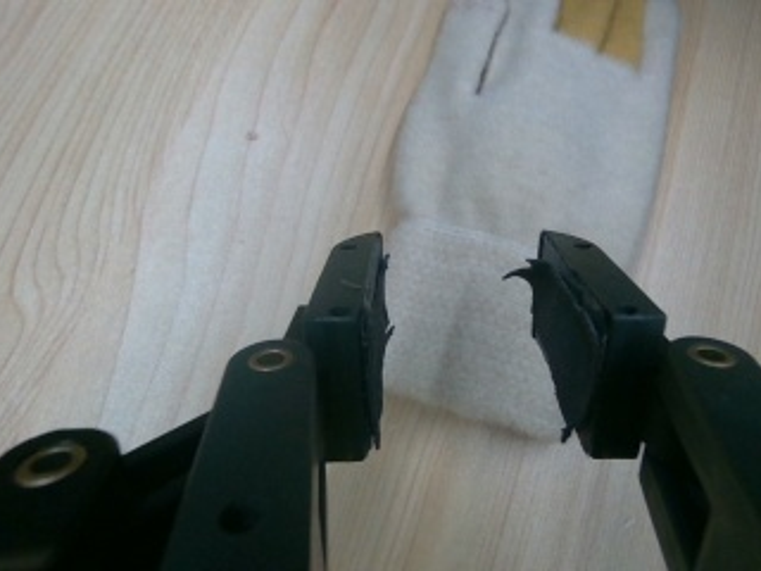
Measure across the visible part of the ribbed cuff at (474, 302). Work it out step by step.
Real span ≈ 5.4 cm
Edges: (474, 234), (474, 417)
Span in pixels = 417 - 234 = 183 px
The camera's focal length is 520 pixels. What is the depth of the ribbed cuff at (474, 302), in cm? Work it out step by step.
Distance = focal length · real span / span in pixels = 520 · 5.4 / 183 = 15.3 cm
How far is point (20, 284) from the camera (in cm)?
16.8
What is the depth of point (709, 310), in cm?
18.1
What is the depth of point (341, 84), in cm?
19.7
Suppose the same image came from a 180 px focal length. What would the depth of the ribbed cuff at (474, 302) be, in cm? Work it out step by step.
Distance = focal length · real span / span in pixels = 180 · 5.4 / 183 = 5.3 cm
